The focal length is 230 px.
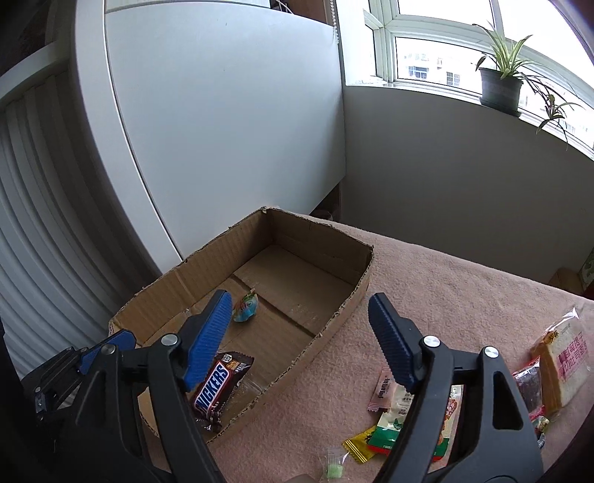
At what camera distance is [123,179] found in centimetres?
19.6

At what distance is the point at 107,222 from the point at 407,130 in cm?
76.3

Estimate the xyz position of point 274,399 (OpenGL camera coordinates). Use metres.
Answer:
(-0.021, -0.151, -0.170)

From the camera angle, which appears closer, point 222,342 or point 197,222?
point 222,342

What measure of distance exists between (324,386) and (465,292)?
20.4 centimetres

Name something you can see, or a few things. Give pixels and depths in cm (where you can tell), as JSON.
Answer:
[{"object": "small round colourful snack", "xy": [244, 308], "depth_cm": 23.1}, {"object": "potted plant", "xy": [499, 87]}, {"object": "cloth", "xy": [427, 282], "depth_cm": 25.0}, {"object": "white panel", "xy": [222, 130], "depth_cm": 31.0}, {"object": "bagged bread slice pack", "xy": [564, 368]}, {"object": "open cardboard box", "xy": [336, 321], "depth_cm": 17.9}]

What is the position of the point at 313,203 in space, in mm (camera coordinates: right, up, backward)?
(44, 88, -632)

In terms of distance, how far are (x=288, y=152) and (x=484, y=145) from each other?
55.9 cm

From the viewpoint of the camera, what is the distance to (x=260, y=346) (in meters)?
0.214

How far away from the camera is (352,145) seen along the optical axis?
70.3 cm

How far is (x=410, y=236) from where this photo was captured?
30.32 inches

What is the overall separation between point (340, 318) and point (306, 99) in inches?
18.73

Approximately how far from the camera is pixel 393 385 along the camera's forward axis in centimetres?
15.8

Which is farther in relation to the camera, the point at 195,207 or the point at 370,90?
the point at 370,90

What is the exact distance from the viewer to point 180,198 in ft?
0.928

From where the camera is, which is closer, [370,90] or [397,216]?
[370,90]

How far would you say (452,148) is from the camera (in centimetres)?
52.0

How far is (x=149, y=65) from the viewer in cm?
17.1
